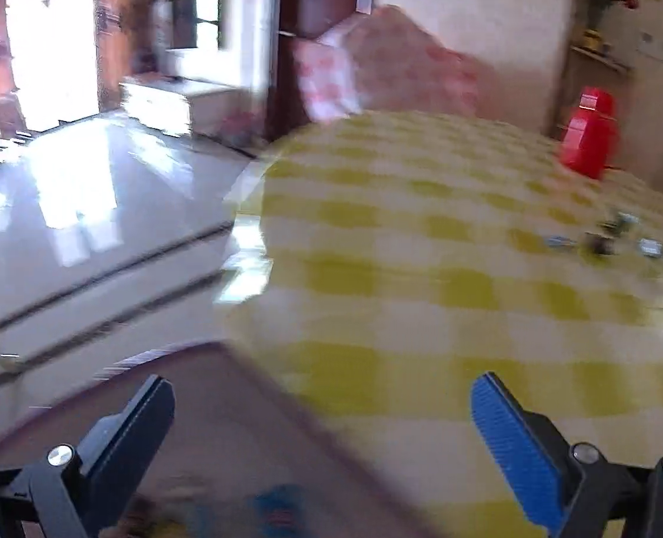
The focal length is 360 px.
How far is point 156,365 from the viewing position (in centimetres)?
24.7

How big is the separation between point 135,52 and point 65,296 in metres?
4.077

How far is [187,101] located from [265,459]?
3.028 meters

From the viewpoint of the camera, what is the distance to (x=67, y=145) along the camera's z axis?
297.2 cm

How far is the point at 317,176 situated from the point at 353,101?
0.859 m

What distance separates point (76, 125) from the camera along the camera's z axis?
3.594 m

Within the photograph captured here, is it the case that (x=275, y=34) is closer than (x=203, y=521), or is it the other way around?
(x=203, y=521)

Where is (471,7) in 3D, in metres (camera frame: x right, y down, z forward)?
(0.625, -1.164, 1.209)

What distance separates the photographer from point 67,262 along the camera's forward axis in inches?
59.62

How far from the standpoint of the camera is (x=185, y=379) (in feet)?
0.790

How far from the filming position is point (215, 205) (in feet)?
6.760

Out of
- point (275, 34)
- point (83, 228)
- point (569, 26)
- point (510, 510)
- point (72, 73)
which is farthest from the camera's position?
point (72, 73)

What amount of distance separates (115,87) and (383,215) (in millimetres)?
5026

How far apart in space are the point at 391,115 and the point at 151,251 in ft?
4.423

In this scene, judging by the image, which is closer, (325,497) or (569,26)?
(325,497)

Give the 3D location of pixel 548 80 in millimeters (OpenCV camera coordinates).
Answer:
(885, -770, 1135)

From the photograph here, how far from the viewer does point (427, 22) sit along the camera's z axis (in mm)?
1405

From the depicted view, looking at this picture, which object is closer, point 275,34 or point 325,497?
point 325,497

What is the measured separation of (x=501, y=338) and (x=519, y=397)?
2.32 inches

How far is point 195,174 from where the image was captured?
94.86 inches

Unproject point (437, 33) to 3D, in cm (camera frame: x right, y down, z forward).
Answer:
(50.5, -111.5, 140.0)

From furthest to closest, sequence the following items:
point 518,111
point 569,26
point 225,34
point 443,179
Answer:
point 225,34 → point 518,111 → point 569,26 → point 443,179

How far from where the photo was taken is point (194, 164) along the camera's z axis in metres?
2.568
